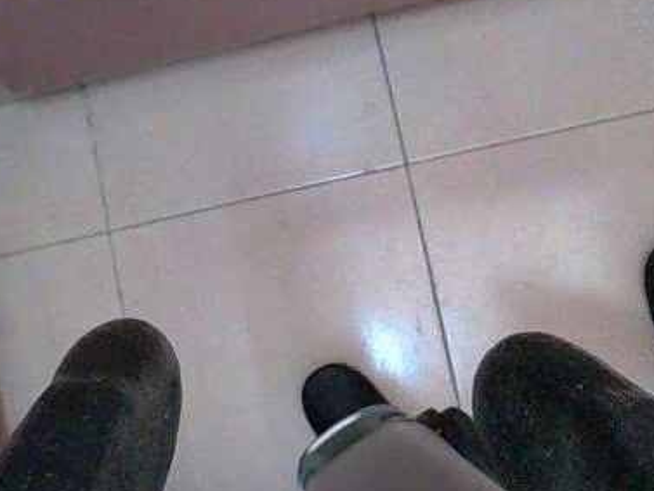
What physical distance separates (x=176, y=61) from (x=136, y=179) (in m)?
0.120

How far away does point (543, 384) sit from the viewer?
0.291 ft

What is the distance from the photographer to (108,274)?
0.657 metres

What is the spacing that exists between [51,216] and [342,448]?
0.446 meters

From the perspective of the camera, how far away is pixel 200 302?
65.3cm

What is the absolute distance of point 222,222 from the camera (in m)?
0.662

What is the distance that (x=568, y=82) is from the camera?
0.665 meters

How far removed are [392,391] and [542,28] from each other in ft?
1.169

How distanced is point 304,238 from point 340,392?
14.7cm

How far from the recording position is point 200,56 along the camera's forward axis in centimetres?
67.9

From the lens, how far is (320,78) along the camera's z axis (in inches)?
26.51

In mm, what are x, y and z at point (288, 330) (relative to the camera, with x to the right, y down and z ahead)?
(-36, 79, 648)

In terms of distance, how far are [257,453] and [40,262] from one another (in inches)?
10.94

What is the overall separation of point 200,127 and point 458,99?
24.2 centimetres

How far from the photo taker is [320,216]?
2.163ft

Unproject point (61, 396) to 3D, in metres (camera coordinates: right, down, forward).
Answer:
(-0.029, 0.016, 0.074)

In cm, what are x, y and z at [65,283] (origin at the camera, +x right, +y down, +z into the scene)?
(-25.2, 3.6, 65.6)

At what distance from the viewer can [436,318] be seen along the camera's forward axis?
2.129ft
